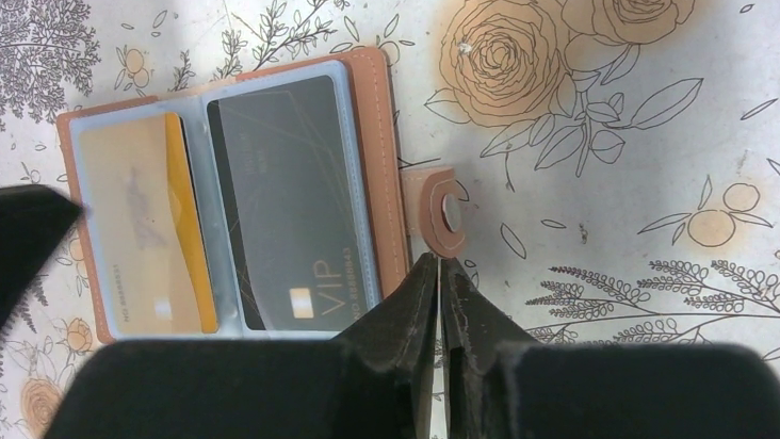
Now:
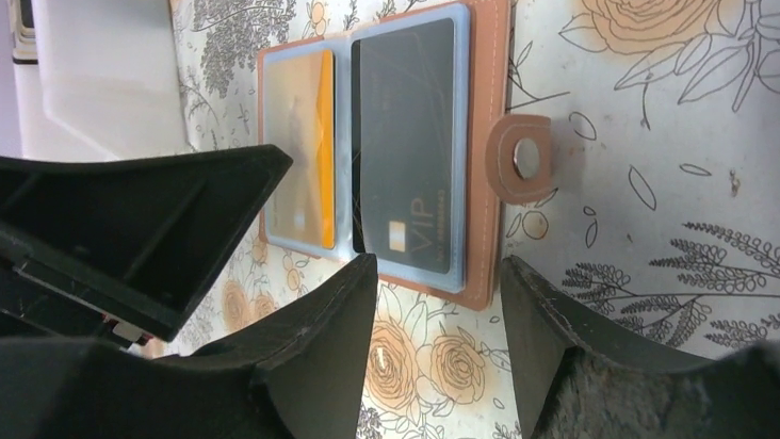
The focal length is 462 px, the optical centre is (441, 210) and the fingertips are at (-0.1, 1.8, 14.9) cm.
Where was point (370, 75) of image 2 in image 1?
[237, 137]
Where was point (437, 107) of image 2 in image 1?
[327, 165]
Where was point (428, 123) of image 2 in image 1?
[320, 182]
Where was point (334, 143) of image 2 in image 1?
[199, 215]
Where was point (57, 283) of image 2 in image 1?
out of view
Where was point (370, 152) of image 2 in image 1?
[251, 219]
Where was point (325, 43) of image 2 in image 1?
[164, 104]
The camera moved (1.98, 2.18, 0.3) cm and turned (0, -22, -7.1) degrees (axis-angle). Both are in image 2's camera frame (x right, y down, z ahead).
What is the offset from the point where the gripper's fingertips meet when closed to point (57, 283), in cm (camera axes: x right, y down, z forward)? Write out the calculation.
Match in image 1: out of view, so can't triangulate
Depth ≈ 14.2 cm
Right of the camera ≈ -12.0 cm
Down from the camera ≈ 2.3 cm
From the fingertips = (right, down, depth) - fingertips = (-12.0, 2.3, 14.2) - (-0.1, 1.8, 14.9) = (-11.9, 0.5, -0.7) cm
Is that point where the fingertips would close? no
